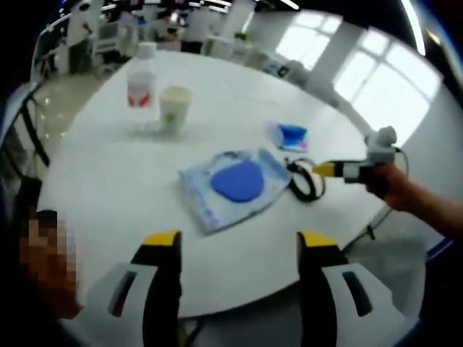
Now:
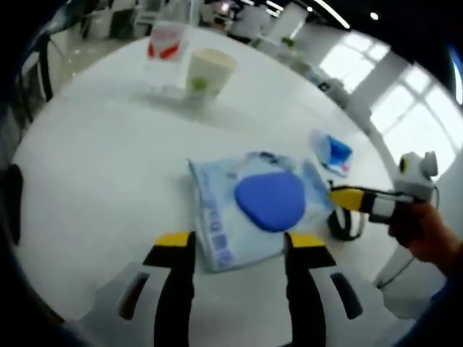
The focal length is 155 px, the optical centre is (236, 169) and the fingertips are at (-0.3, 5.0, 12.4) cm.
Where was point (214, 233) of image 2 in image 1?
[203, 208]
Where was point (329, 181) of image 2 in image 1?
[285, 159]
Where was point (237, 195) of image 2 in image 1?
[213, 184]
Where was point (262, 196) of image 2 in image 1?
[230, 181]
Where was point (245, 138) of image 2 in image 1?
[211, 145]
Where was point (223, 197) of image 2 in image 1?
[204, 187]
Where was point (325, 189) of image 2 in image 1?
[280, 166]
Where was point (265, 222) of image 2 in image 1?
[236, 197]
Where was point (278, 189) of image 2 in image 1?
[240, 174]
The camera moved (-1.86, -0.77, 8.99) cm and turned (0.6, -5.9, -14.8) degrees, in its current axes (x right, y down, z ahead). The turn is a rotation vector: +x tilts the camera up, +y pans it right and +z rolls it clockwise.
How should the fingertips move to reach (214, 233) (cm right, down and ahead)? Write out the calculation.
Match in image 1: (203, 208)
Lens distortion: small
Corrected for the turn = (203, 208) rotated by (-0.6, 5.9, 14.8) degrees = (210, 201)
Parallax in y = 201 - 233 = -32 px
Pixels from centre = 201 - 169 = 32 px
Depth = (focal length * move down - pixels from centre * move ahead) / parallax = (155 * (-0.77) - 32 * 8.99) / (-32) = (-119.35 - 287.68) / (-32) = -407.03 / (-32) = 12.7 cm
Right of the camera ≈ -2.0 cm
Down from the camera ≈ 5.6 cm
Offset = (right, down, depth) - fingertips = (-2.0, 5.6, 12.7) - (-0.3, 5.0, 12.4) = (-1.7, 0.6, 0.3) cm
Between the fingers? yes
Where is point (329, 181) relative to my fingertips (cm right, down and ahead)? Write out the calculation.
Match in image 1: (285, 159)
Lens distortion: too large to triangulate
Depth by eye ≈ 24.9 cm
Right of the camera ≈ 17.2 cm
Down from the camera ≈ 2.2 cm
Offset = (right, down, depth) - fingertips = (17.2, 2.2, 24.9) - (-0.3, 5.0, 12.4) = (17.5, -2.8, 12.5) cm
Between the fingers? no
